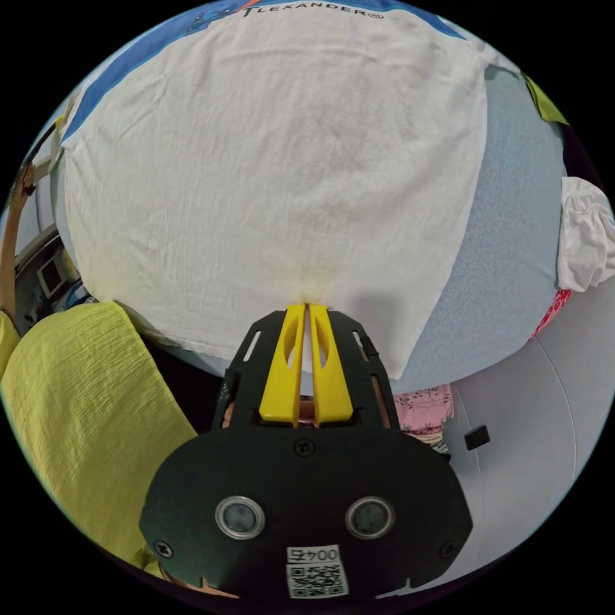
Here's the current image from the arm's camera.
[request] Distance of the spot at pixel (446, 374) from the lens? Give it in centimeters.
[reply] 28.7
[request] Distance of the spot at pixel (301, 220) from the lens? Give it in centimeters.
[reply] 14.0
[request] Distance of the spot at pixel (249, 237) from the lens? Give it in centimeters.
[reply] 15.2
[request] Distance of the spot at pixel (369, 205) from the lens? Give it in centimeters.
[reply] 12.6
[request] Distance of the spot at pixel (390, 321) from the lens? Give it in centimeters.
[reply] 20.1
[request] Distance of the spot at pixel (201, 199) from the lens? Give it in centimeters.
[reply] 12.8
